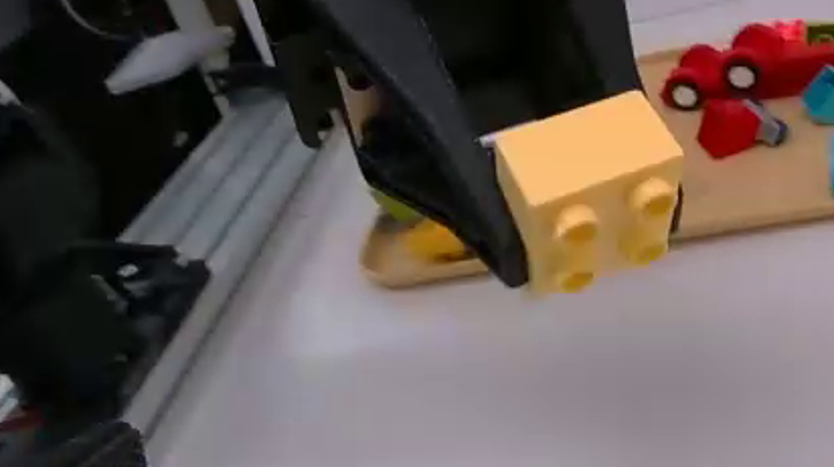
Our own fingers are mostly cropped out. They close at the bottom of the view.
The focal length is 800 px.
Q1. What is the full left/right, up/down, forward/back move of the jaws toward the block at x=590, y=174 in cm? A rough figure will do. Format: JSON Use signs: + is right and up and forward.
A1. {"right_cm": 1, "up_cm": 1, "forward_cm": 7}

